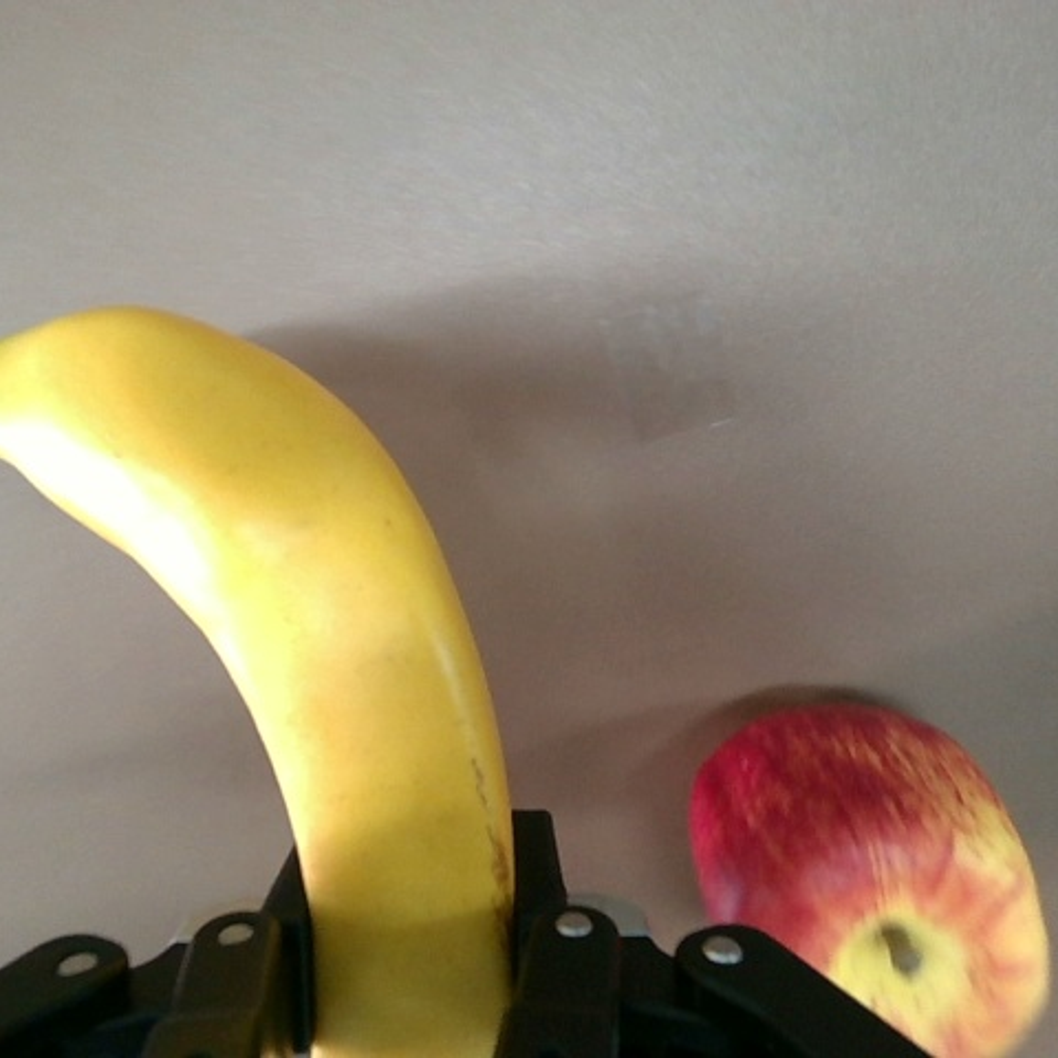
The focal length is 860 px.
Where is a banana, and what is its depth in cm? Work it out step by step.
Pixel: (175, 435)
Opposite edges: (33, 329), (508, 964)
Apparent span = √((508 − 33)² + (964 − 329)²) = 793 px
Physical span ≈ 11.0 cm
Distance from the camera = focal length × physical span ÷ apparent span = 860 × 11.0 ÷ 793 = 11.9 cm
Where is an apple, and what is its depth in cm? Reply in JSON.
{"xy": [856, 838], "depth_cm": 15.8}
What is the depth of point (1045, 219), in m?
0.175
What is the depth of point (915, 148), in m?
0.172
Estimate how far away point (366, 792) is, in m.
0.112
